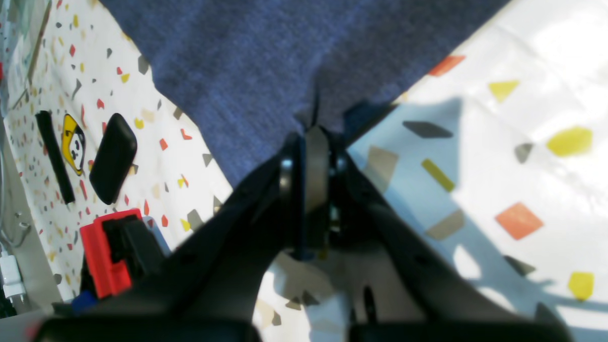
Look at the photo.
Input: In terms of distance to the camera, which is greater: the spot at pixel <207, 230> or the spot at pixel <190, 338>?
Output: The spot at pixel <207, 230>.
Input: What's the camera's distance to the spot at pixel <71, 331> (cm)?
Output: 4.0 centimeters.
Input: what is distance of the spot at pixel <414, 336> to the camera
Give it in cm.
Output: 3.9 centimeters.
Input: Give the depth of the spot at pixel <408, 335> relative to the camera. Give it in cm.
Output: 3.9 centimeters.
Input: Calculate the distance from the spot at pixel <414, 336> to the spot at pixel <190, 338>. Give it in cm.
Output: 3.2 centimeters.
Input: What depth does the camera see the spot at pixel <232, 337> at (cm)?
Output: 3.9 centimeters.
